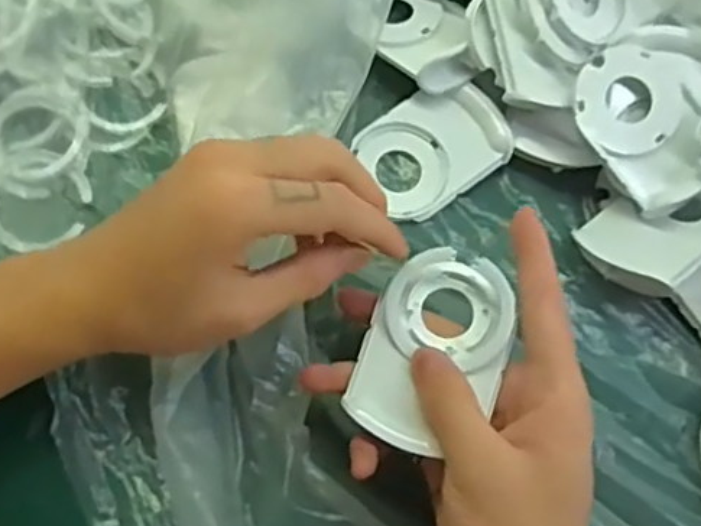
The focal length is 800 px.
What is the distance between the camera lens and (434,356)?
0.324 metres

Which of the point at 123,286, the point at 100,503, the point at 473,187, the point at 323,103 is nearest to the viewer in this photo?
the point at 123,286

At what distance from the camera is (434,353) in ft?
1.068

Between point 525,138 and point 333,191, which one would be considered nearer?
point 333,191

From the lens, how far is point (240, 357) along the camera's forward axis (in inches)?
14.45

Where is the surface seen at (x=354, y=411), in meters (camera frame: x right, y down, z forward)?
(0.002, 0.060, 0.326)

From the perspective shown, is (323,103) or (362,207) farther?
(323,103)

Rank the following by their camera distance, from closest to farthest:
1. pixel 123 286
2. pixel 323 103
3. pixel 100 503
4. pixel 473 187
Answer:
pixel 123 286
pixel 100 503
pixel 323 103
pixel 473 187

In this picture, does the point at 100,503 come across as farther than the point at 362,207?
Yes

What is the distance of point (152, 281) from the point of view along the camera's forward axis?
28.2 centimetres

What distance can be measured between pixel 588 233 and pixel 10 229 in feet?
0.931

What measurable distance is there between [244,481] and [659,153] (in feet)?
0.847

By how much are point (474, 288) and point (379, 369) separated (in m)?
0.054

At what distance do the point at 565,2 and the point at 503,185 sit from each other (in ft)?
0.316

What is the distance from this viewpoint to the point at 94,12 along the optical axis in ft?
1.307

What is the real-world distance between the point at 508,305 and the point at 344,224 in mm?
79

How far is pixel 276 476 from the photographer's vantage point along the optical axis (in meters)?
0.337

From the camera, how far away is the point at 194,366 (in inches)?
13.17

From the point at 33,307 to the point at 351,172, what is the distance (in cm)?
12.9

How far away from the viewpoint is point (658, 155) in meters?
0.414

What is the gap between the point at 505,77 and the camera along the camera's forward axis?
406mm

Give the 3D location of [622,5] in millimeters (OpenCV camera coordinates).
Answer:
(141, -134, 431)

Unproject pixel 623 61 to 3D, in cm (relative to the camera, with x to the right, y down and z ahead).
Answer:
(13.3, -9.9, 40.5)
